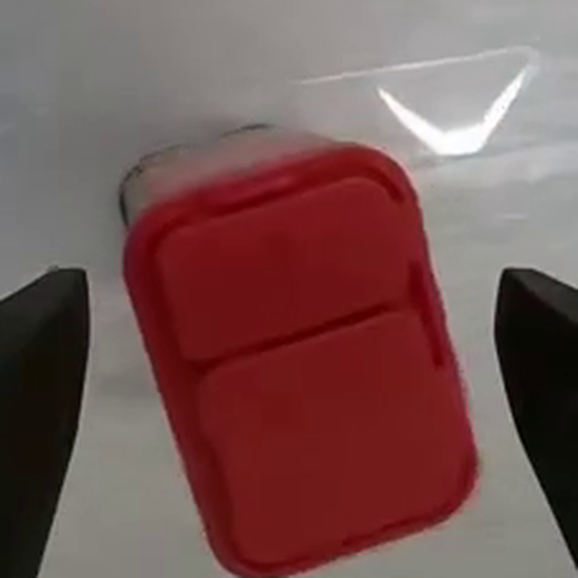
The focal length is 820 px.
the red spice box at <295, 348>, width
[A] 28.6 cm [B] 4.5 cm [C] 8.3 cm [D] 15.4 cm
B
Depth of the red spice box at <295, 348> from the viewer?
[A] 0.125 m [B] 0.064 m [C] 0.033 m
A
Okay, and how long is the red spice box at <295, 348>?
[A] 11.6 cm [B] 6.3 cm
B
